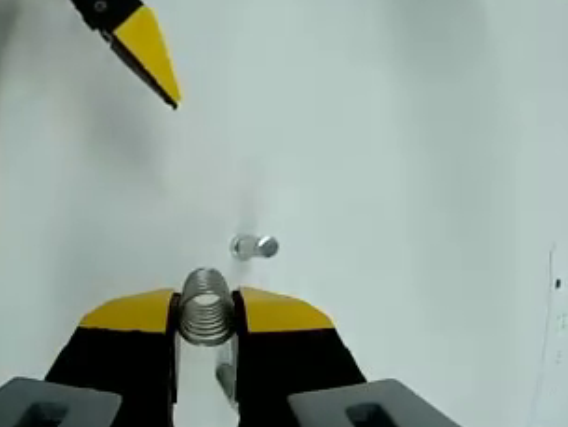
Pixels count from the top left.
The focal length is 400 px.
Relative to the camera, point x=468, y=41 sits at a depth of 357 mm.
Point x=229, y=194 appears at a camera distance of 259 mm.
Depth-wise, of point x=216, y=418 and point x=8, y=286, the nearer is point x=8, y=286.
The distance between the camera and point x=142, y=271 comes out to 236 mm.
Point x=30, y=101 appears at a camera distance of 220 mm.
